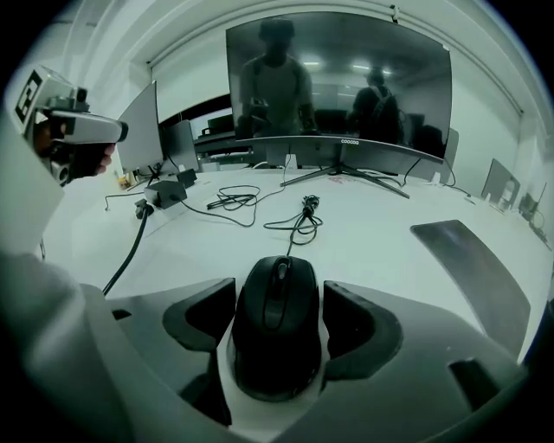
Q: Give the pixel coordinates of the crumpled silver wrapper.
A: not found
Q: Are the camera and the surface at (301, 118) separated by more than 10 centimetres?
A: yes
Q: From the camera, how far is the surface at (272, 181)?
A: about 37.1 centimetres
